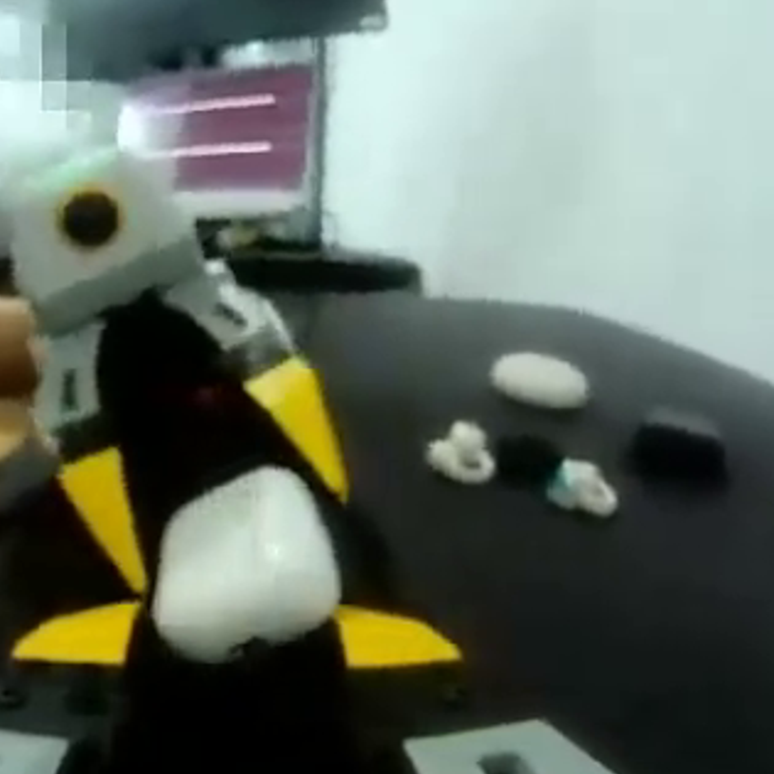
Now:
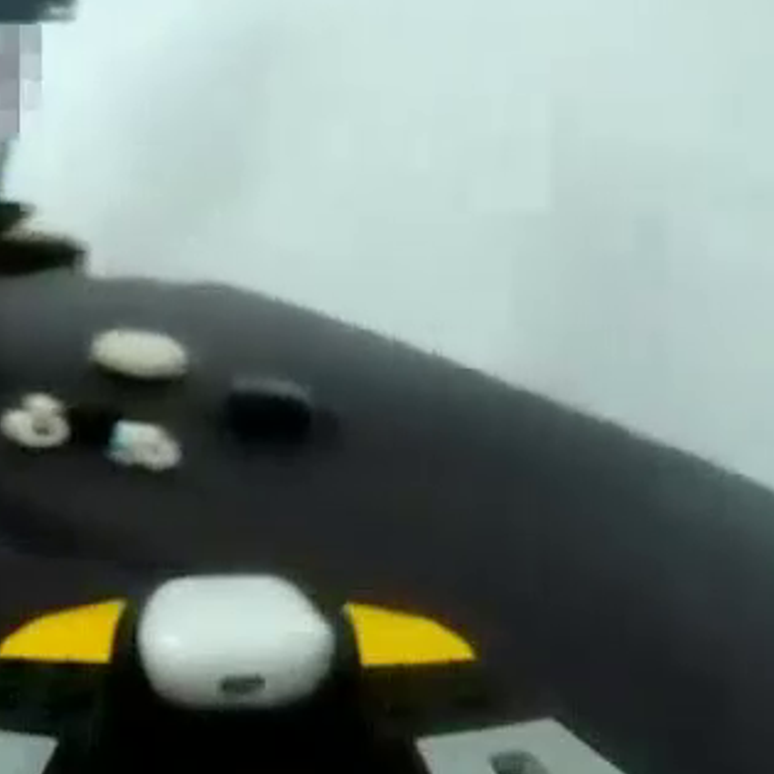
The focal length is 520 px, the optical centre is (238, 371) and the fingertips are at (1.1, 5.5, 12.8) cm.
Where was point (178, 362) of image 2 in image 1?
[579, 392]
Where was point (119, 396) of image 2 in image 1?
[527, 428]
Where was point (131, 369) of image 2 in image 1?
[534, 399]
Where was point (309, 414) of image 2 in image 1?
[723, 456]
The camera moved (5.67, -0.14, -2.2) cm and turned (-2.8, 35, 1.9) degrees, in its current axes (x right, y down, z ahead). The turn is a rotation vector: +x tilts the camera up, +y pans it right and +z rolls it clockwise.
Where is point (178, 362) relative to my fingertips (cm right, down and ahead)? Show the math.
Same point in image 1: (579, 392)
Lens distortion: too large to triangulate
Estimated depth: about 35.0 cm
Right of the camera = (x - centre x) * depth / focal length = (178 - 238) * 35.0 / 520 = -4.0 cm
Down from the camera = (y - centre y) * depth / focal length = (362 - 371) * 35.0 / 520 = -0.6 cm
From the fingertips = (right, down, depth) - fingertips = (-4.0, -0.6, 35.0) - (1.1, 5.5, 12.8) = (-5.1, -6.1, 22.2) cm
Between the fingers? no
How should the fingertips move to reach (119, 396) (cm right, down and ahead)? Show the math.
Same point in image 1: (527, 428)
Lens distortion: too large to triangulate
Estimated depth: about 31.3 cm
Right of the camera: about -7.3 cm
Down from the camera: about 1.6 cm
From the fingertips = (right, down, depth) - fingertips = (-7.3, 1.6, 31.3) - (1.1, 5.5, 12.8) = (-8.4, -3.9, 18.5) cm
Between the fingers? no
